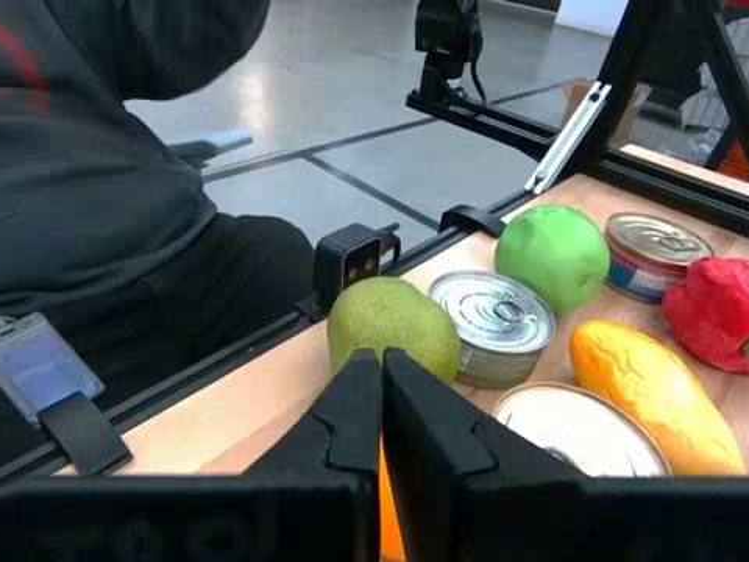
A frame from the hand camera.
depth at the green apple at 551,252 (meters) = 0.362
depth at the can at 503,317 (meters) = 0.338
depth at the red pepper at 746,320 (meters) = 0.335
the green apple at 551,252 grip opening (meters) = 0.079
